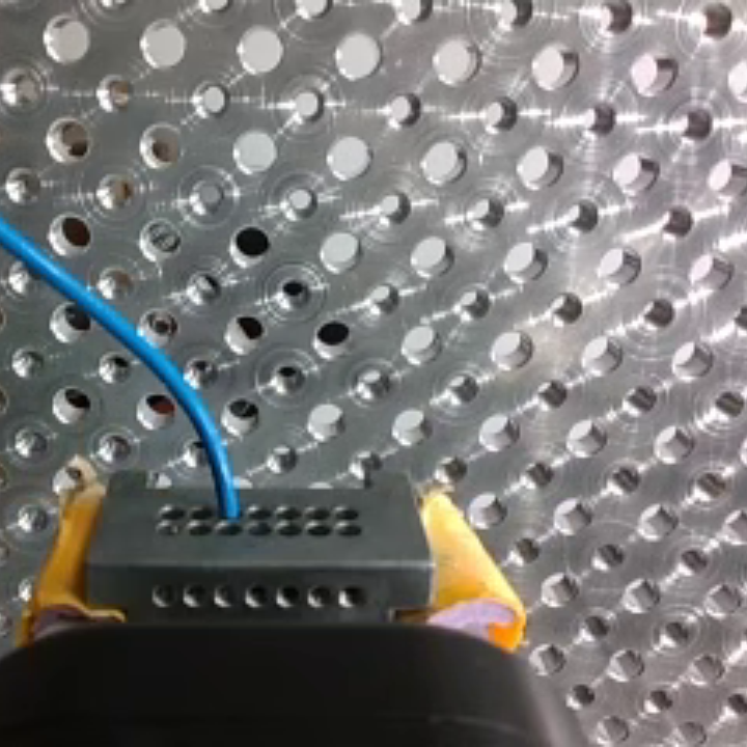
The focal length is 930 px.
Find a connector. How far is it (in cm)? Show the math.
Pixel: (259, 540)
Opposite edges: (91, 546), (427, 546)
Apparent size = 427 - 91 = 336 px
Real size ~ 4.2 cm
Depth = focal length * real size / apparent size = 930 * 4.2 / 336 = 11.6 cm
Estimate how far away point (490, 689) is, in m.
0.079
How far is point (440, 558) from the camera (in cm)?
12.3
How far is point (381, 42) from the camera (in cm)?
19.2
